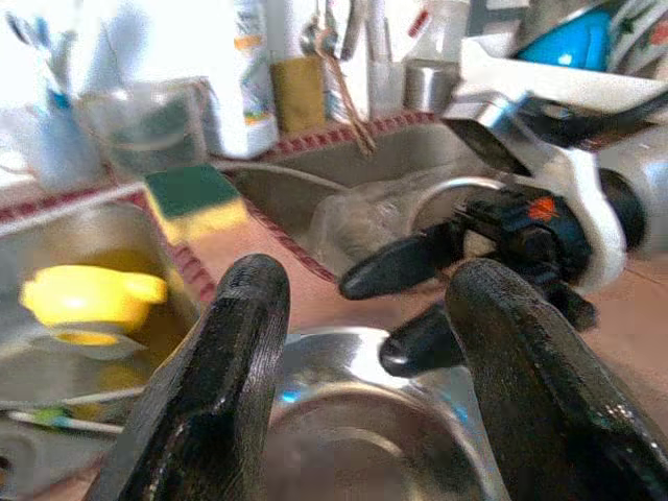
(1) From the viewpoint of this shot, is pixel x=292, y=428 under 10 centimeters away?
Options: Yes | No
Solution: No
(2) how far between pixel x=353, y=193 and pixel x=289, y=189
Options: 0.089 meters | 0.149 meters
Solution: 0.089 meters
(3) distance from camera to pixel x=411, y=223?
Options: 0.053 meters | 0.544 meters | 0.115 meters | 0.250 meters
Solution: 0.544 meters
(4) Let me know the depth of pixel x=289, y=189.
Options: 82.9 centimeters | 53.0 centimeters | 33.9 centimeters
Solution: 53.0 centimeters
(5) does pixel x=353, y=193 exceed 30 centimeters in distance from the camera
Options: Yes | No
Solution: Yes
